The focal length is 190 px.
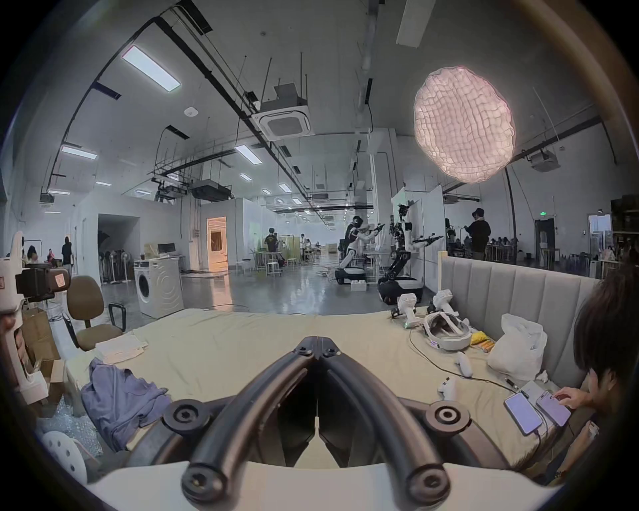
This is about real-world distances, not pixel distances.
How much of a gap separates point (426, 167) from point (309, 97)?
5.274m

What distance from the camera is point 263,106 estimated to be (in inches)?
103.12

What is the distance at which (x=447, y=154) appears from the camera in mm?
1076

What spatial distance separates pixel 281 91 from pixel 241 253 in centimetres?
576.5

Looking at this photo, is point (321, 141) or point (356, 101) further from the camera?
point (321, 141)

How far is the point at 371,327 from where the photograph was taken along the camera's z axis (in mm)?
985

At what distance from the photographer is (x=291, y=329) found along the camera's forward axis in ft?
3.315

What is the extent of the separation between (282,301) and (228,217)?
17.569ft

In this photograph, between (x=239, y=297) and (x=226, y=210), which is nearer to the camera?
(x=239, y=297)

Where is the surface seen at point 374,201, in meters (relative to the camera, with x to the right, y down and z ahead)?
(1.913, -1.906, 6.230)

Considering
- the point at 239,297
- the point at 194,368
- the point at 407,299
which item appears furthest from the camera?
the point at 239,297

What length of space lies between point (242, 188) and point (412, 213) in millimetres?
6917

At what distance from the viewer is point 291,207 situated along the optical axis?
800.8 cm

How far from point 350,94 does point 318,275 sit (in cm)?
550.2

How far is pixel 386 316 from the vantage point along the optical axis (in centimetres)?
111.9

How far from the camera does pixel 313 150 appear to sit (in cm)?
721.7

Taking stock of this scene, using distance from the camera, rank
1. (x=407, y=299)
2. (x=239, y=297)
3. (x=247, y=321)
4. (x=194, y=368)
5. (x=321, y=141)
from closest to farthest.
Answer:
(x=194, y=368) < (x=407, y=299) < (x=247, y=321) < (x=239, y=297) < (x=321, y=141)

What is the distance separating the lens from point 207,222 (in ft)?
23.231

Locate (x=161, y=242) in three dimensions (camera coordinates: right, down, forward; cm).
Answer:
(-624.7, -53.2, 573.5)

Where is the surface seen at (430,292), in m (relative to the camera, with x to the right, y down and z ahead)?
(1.972, 0.660, 2.954)

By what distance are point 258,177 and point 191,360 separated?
8232 mm

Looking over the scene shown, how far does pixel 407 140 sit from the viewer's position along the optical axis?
19.988ft
